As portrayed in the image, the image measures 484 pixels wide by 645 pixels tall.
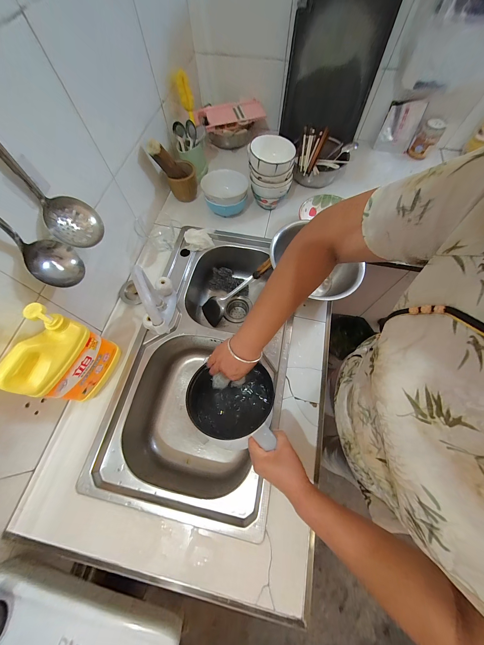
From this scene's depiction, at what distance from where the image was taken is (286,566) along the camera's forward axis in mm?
430

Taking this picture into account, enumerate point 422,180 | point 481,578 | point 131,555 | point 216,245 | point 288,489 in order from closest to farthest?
point 481,578
point 422,180
point 288,489
point 131,555
point 216,245

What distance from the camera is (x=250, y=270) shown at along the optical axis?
883 millimetres

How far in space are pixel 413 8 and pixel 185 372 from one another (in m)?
1.127

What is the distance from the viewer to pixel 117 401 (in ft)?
1.882

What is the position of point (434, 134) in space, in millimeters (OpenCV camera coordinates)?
(658, -643, 785)

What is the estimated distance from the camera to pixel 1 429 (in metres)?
0.425

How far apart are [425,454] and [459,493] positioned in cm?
3.3

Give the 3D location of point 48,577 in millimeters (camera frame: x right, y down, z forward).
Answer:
(-396, 520, 468)

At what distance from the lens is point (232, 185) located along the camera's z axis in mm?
730

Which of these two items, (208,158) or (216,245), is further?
(208,158)

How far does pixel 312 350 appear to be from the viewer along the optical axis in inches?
23.45

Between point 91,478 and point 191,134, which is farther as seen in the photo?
point 191,134

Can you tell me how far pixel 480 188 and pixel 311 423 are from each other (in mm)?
485

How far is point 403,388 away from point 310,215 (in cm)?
64.6

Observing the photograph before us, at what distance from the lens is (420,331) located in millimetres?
231

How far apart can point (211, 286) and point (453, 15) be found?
34.63 inches

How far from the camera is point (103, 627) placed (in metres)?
0.422

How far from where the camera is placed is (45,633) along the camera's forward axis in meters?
0.419

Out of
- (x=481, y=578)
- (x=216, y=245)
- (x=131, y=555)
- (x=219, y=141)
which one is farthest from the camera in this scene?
(x=219, y=141)

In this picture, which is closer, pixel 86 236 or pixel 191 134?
pixel 86 236

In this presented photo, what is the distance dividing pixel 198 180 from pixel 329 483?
1.446 meters

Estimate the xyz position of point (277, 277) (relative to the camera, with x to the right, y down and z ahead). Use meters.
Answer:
(0.055, -0.070, 0.351)
